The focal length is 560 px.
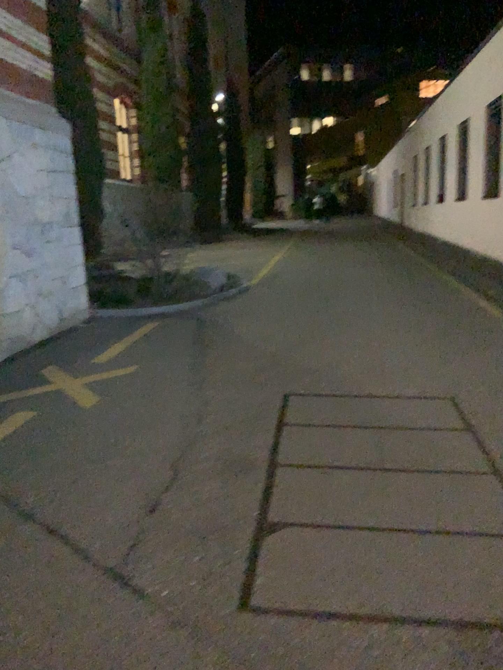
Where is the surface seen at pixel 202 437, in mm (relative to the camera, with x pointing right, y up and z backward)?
(-294, -661, -3373)

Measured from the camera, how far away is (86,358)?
498 cm

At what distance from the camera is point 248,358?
486cm

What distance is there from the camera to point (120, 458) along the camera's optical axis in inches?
123

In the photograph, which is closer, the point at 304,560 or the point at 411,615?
the point at 411,615

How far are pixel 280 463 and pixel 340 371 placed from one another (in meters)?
1.56

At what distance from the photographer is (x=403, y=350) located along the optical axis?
4855 millimetres

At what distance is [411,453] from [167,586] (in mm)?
1567

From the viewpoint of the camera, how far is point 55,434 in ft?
11.3

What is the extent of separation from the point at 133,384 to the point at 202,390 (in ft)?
1.85

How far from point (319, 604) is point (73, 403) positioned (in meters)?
2.56

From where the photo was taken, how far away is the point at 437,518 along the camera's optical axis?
2467mm

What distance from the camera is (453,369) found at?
4.39 m

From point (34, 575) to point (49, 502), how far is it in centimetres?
55

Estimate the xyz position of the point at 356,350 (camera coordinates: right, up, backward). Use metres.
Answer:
(0.93, -0.20, -4.91)

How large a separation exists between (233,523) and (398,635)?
87 centimetres

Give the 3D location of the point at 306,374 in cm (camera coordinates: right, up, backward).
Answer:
(44, -37, -440)

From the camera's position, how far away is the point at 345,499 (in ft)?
8.70

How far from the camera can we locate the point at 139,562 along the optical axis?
221 cm

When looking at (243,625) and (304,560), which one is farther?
(304,560)
